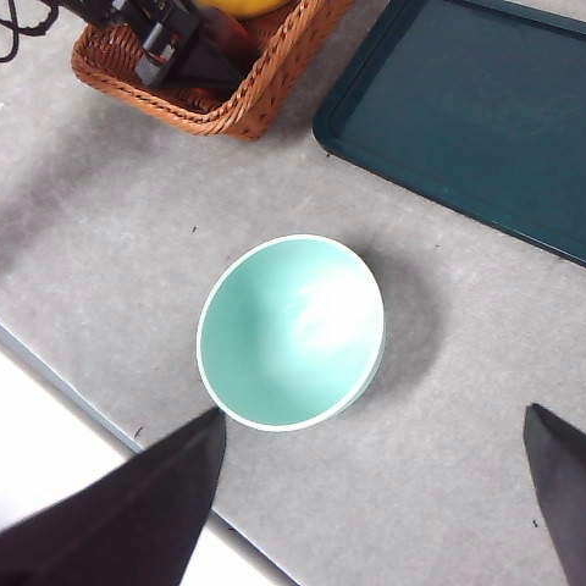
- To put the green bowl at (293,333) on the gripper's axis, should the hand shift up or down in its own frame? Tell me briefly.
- Move the gripper down.
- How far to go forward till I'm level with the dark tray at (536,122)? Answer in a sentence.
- Ignoring sideways offset, the dark tray at (536,122) is ahead of the fingertips along the gripper's axis by 11.5 in.
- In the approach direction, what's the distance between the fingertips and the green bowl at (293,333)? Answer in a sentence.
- The remaining forward travel before the fingers are even with the green bowl at (293,333) is 9.7 in.
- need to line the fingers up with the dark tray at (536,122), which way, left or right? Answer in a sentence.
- Aligning the TCP with the dark tray at (536,122) requires a shift to the right.
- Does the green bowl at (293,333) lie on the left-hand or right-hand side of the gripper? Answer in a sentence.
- From the hand's current position, the green bowl at (293,333) is to the left.
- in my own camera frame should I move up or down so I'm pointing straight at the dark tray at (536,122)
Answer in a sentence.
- In the camera picture, the vertical way to aim at the dark tray at (536,122) is up.
